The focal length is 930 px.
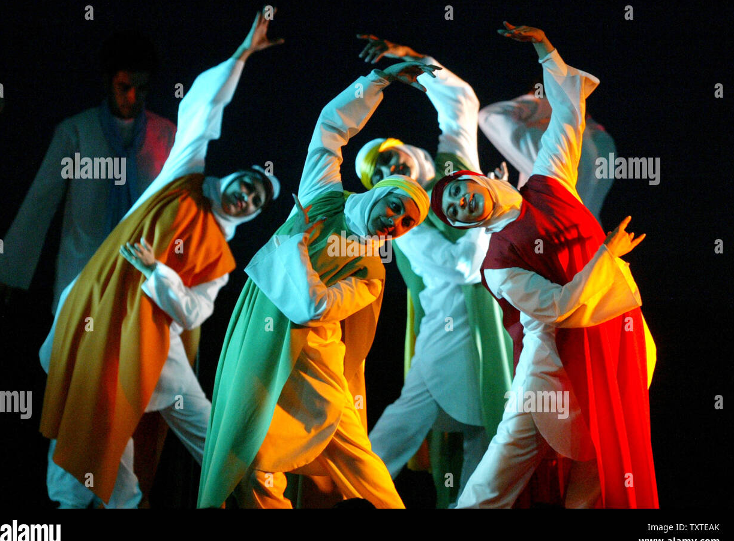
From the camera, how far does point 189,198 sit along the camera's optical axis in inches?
167

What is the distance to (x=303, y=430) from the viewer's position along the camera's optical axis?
3.87m

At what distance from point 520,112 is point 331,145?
952mm

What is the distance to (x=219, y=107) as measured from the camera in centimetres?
432

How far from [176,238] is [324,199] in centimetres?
70

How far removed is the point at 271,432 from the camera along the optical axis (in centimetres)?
385

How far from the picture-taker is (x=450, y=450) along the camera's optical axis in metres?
4.35

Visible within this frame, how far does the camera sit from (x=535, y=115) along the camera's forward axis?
4.42 m

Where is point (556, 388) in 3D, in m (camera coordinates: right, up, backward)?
(0.80, -0.50, -3.97)

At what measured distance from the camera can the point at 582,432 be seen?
3973mm

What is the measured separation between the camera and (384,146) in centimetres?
438

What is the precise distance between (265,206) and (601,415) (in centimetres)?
174

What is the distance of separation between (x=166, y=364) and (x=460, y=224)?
1.44m

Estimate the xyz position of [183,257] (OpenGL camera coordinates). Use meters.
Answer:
(-0.82, 0.06, -4.18)

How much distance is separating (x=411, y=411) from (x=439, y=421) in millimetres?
137

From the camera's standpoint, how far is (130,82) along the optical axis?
173 inches

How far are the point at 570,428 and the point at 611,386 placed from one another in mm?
263

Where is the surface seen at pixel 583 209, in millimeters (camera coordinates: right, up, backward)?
(968, 274, -4192)
